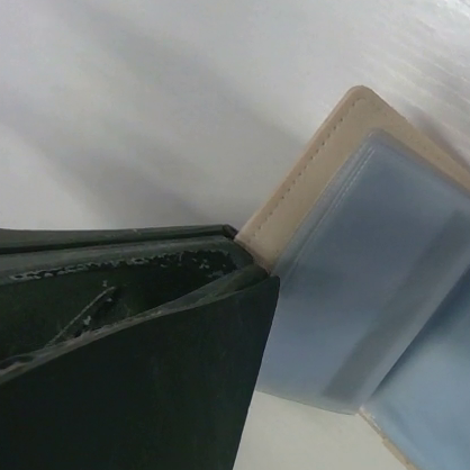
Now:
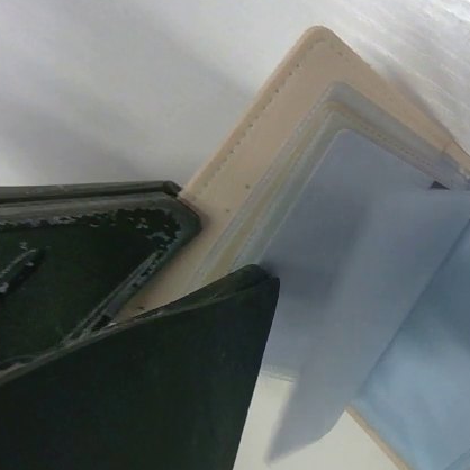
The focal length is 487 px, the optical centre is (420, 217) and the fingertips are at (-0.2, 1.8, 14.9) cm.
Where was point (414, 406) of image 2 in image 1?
[451, 433]
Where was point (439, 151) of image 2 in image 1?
out of view
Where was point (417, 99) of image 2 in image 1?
[447, 147]
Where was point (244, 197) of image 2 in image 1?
[289, 240]
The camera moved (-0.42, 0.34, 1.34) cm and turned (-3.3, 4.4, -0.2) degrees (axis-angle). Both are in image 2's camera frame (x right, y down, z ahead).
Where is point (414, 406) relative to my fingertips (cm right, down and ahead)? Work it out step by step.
Match in image 1: (451, 433)
Lens distortion: small
Corrected for the turn = (451, 433) rotated by (3.3, -4.4, 0.2) degrees = (413, 400)
Disparity in y = 400 - 406 = -6 px, too small to triangulate
Estimated depth ≈ 18.3 cm
Right of the camera = (x - centre x) * depth / focal length = (414 - 420) * 18.3 / 487 = -0.2 cm
Down from the camera = (y - centre y) * depth / focal length = (406 - 217) * 18.3 / 487 = 7.1 cm
From the fingertips = (right, down, depth) - fingertips = (-0.2, 7.1, 18.3) - (-0.2, 1.8, 14.9) = (0.0, 5.3, 3.4) cm
Is that point where the fingertips would close? no
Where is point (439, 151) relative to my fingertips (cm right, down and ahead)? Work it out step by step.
Match in image 1: out of view, so can't triangulate
Estimated depth ≈ 16.2 cm
Right of the camera = (x - centre x) * depth / focal length = (439 - 420) * 16.2 / 487 = 0.6 cm
Down from the camera = (y - centre y) * depth / focal length = (151 - 217) * 16.2 / 487 = -2.2 cm
From the fingertips = (right, down, depth) - fingertips = (0.6, -2.2, 16.2) - (-0.2, 1.8, 14.9) = (0.8, -4.0, 1.3) cm
Is that point where the fingertips would close? no
